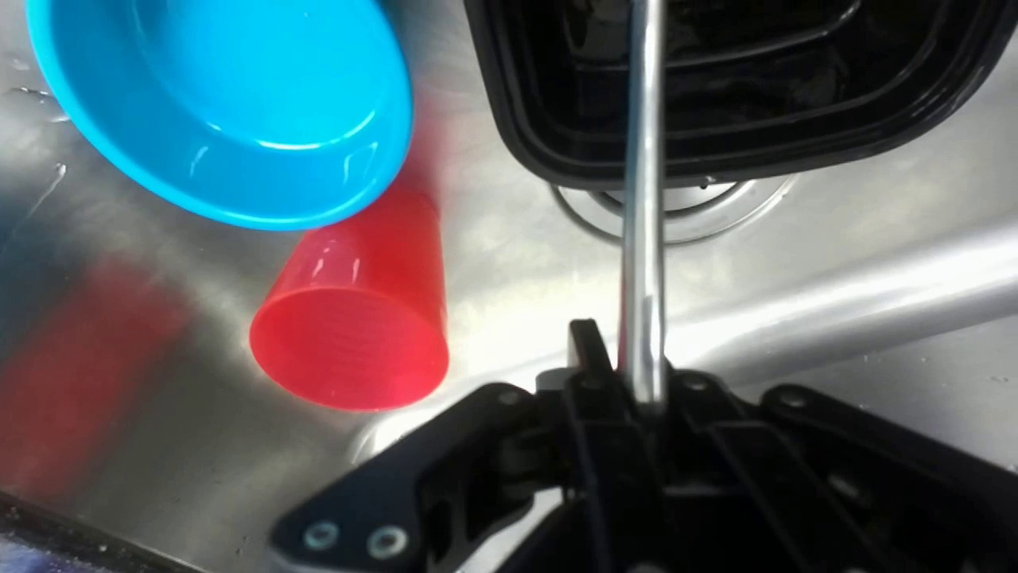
the red cup seen at (347,327) width, estimated: 7.0 centimeters.
the black container vs the drain seen at (705,209) nearer camera: The black container.
depth at the red cup seen at (347,327): 23.2 centimeters.
